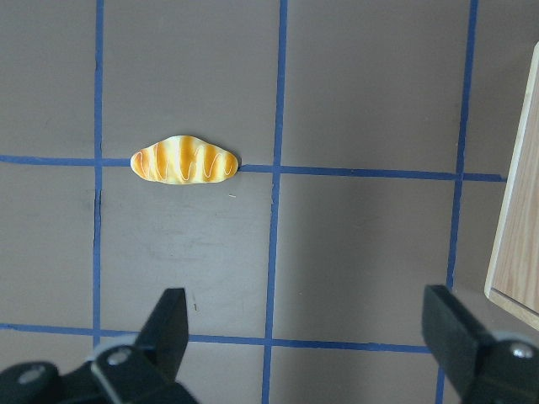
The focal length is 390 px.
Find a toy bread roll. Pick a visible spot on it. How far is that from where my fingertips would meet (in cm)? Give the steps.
Where the fingertips would meet: pixel (304, 296), depth ≈ 15.9 cm
Toy bread roll: pixel (184, 161), depth ≈ 46.9 cm
Ahead = object depth − fingertip depth = 46.9 − 15.9 = 31.0 cm
Right of the fingertips ≈ -12.0 cm
Down from the fingertips ≈ -8.6 cm
Distance = √(ahead² + right² + down²) = √(31.0² + (-12.0)² + (-8.6)²) = 34.3 cm
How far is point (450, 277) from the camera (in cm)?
50.5
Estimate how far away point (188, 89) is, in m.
0.493
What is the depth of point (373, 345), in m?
0.516
